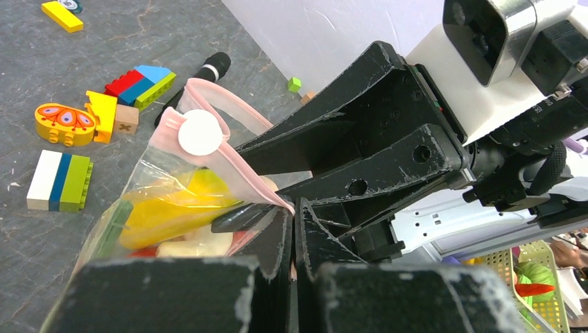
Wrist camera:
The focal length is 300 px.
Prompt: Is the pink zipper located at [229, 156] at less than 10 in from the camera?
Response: Yes

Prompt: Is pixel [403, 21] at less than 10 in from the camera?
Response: No

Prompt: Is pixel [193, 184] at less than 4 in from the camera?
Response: No

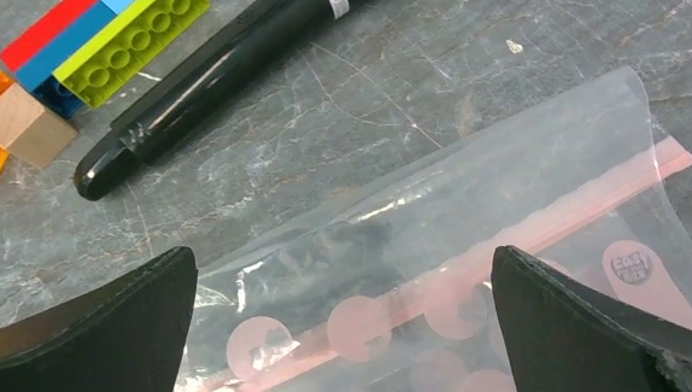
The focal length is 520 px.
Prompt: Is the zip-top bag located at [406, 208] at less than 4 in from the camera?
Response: No

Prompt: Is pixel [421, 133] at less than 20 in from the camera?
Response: Yes

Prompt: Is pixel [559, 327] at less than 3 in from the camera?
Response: No

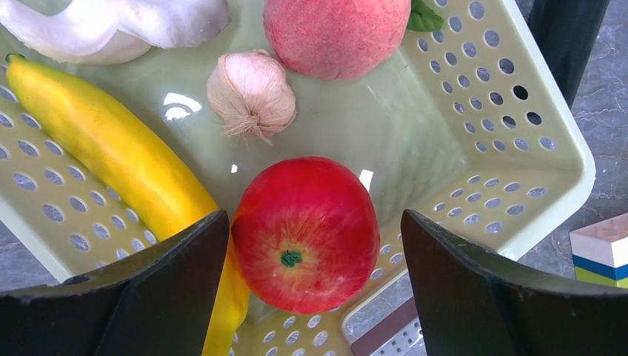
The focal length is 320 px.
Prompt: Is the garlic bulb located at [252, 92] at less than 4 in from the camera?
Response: No

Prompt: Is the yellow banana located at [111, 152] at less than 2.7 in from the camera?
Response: No

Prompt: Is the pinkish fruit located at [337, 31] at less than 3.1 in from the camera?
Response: No

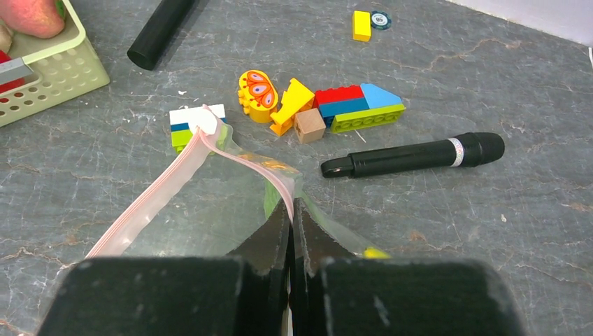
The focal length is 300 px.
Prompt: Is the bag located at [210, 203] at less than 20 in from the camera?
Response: Yes

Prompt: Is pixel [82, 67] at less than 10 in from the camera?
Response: No

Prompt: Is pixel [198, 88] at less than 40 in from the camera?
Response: Yes

